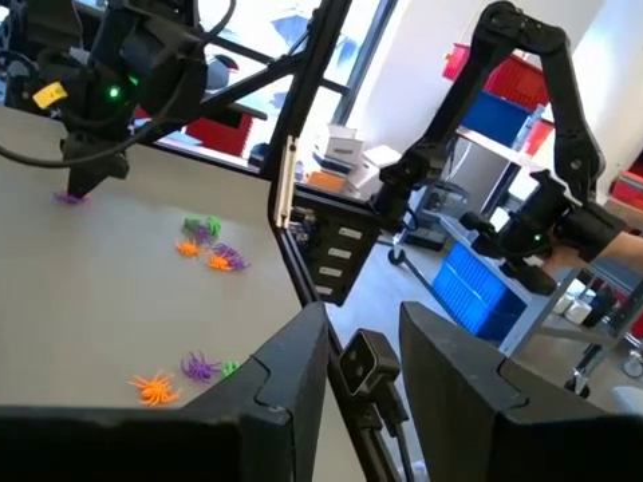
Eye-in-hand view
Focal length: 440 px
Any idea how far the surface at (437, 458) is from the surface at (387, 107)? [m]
3.372
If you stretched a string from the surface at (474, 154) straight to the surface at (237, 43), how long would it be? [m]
1.951
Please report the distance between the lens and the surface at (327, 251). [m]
0.805
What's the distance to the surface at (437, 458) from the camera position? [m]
0.076
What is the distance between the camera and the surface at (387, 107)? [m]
3.251
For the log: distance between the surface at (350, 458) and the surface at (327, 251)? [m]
0.507
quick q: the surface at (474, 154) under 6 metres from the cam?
yes
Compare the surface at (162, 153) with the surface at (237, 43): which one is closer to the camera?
surface at (162, 153)
